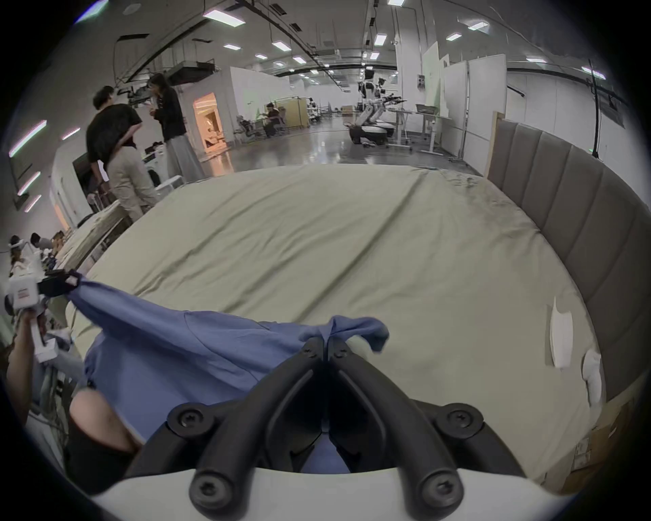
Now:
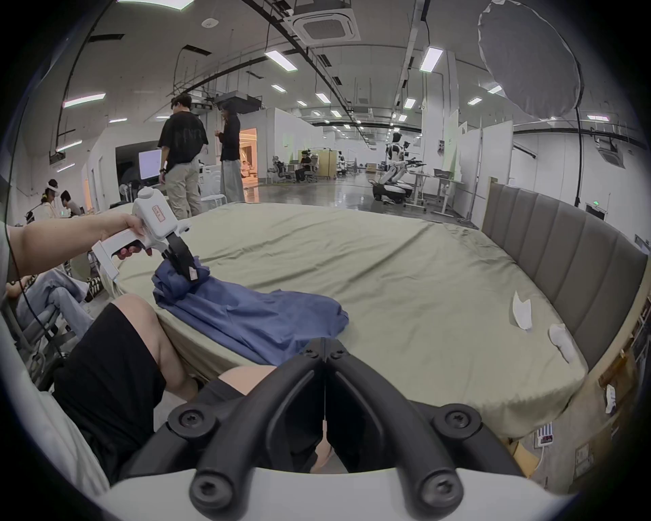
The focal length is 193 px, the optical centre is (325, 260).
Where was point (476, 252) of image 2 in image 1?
[493, 217]
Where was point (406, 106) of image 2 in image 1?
[377, 43]
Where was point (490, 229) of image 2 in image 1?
[501, 178]
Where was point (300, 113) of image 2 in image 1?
[261, 67]
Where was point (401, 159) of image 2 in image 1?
[378, 97]
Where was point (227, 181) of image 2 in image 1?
[181, 160]
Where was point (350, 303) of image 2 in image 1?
hidden
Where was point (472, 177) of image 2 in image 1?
[461, 112]
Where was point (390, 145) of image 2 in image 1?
[363, 82]
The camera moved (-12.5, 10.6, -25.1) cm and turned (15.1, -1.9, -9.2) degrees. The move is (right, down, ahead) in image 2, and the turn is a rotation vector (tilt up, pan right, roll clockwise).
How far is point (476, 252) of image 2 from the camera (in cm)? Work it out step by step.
In image 1: (493, 217)
Lens distortion: too large to triangulate
Depth by eye ≈ 69.9 cm
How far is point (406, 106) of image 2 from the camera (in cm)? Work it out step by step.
In image 1: (377, 43)
Lens distortion: too large to triangulate
Depth by eye ≈ 541.7 cm
